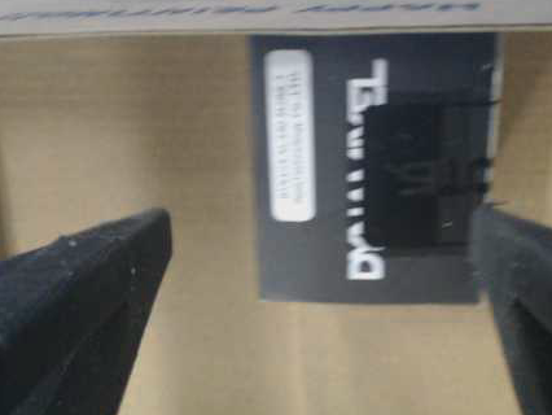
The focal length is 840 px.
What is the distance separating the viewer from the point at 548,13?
5.54 inches

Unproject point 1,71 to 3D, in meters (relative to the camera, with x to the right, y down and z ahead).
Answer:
(-0.069, -0.034, 0.215)

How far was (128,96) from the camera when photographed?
216 millimetres

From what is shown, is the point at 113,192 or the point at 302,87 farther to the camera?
the point at 113,192

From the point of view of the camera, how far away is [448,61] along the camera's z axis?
0.150 metres

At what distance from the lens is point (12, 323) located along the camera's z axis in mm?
96

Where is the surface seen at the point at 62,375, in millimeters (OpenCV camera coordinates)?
(-32, 25, 126)

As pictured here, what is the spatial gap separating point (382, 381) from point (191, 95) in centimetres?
9.9

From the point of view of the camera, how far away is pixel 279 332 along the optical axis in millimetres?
239

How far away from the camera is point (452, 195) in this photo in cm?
15.9

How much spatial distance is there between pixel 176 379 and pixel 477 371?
3.44 inches

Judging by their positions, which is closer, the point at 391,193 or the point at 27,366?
the point at 27,366

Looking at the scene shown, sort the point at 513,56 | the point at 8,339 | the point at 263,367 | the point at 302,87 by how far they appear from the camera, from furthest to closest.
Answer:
the point at 263,367 → the point at 513,56 → the point at 302,87 → the point at 8,339

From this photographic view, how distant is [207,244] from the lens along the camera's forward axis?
0.231 m

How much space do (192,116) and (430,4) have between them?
8.1cm

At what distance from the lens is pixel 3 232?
0.236 meters

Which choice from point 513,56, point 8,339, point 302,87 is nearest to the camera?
point 8,339

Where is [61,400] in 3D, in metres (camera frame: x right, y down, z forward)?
(-0.032, 0.028, 0.125)

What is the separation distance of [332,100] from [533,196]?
83 millimetres

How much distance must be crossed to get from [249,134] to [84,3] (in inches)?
2.29

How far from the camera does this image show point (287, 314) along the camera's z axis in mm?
237

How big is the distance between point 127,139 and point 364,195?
82 millimetres

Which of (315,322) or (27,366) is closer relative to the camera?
(27,366)
